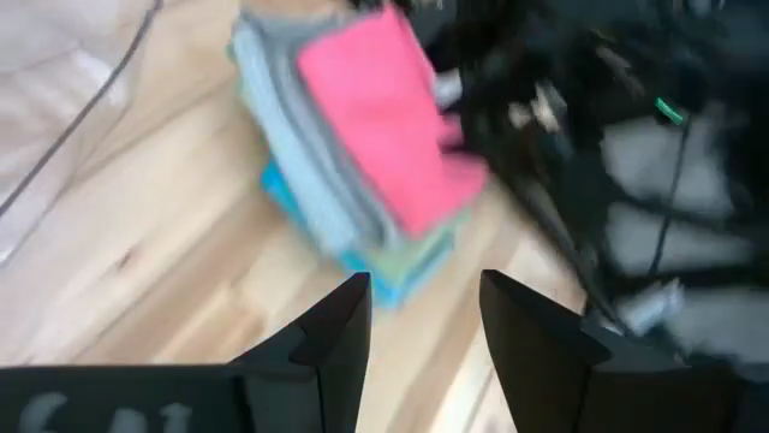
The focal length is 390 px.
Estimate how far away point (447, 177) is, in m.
0.290
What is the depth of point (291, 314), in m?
0.304
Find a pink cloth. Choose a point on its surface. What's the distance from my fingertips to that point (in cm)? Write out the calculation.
Where the fingertips would meet: at (424, 288), depth ~ 11.0 cm
Pink cloth: at (364, 65), depth ~ 27.9 cm
Forward = object depth - fingertip depth = 27.9 - 11.0 = 16.9 cm
Right of the fingertips ~ -2.7 cm
Down from the fingertips ~ -13.0 cm
Total distance = sqrt(forward**2 + right**2 + down**2) = sqrt(16.9**2 + (-2.7)**2 + (-13.0)**2) = 21.5 cm
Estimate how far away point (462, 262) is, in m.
0.414
